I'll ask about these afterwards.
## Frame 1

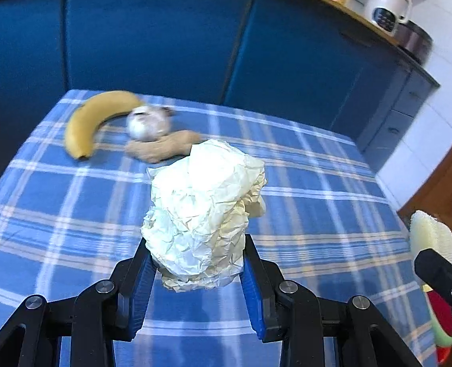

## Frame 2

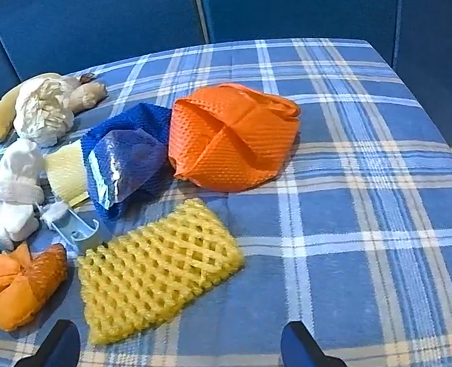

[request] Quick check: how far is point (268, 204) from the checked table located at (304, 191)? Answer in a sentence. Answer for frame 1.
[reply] A straight line from point (268, 204) to the checked table located at (304, 191) would be 6.4 cm long.
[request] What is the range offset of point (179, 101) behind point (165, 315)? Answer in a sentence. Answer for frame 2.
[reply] The camera's distance to point (179, 101) is greater than its distance to point (165, 315) by 5.0 cm.
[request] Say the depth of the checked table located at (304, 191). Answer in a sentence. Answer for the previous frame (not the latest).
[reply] As far as I can tell, the checked table located at (304, 191) is 30.8 cm from the camera.
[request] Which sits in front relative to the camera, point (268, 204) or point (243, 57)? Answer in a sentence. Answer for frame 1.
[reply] Depth-wise, of point (268, 204) and point (243, 57), the nearer is point (268, 204).
